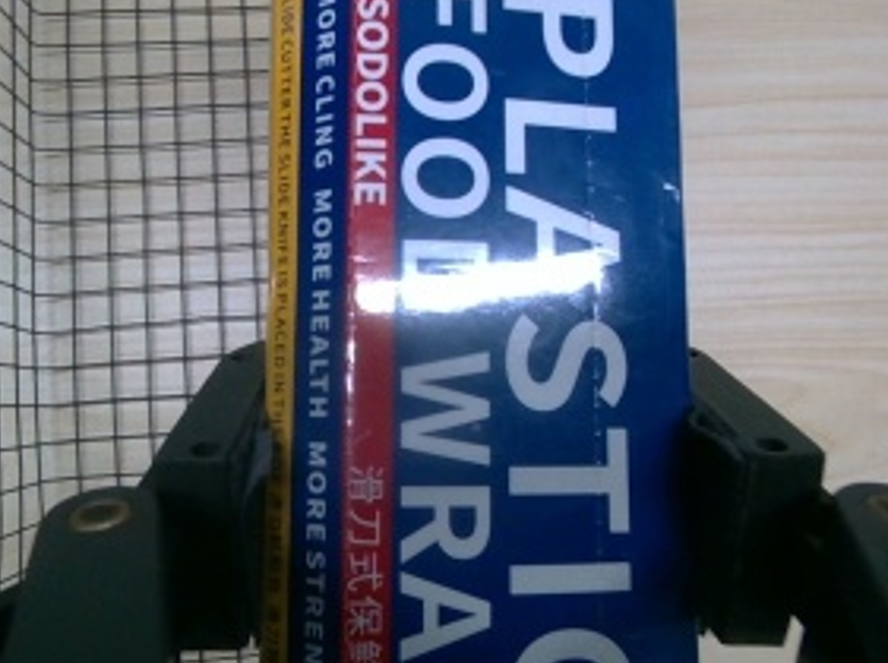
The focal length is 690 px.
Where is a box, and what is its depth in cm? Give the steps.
Position in the image: (478, 383)
Opposite edges: (270, 344), (687, 344)
Size in pixels = 687 − 270 = 417 px
Real size ≈ 5.1 cm
Distance = focal length × real size / size in pixels = 690 × 5.1 / 417 = 8.4 cm
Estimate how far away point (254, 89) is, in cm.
25.3
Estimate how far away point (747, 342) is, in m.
0.255
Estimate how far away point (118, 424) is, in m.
0.240
